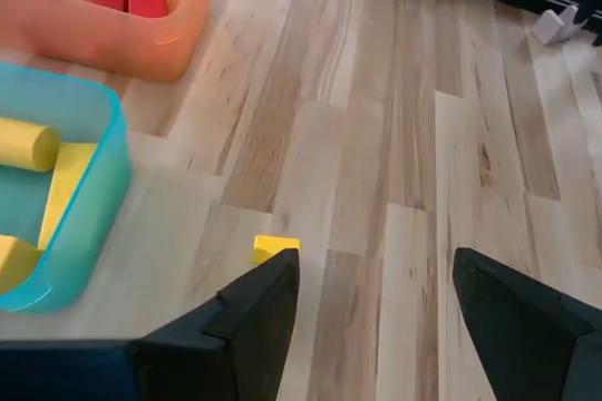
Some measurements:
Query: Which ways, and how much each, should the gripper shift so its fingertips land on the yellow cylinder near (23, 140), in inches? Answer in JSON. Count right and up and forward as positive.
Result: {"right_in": -8.2, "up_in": 0.7, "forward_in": 4.7}
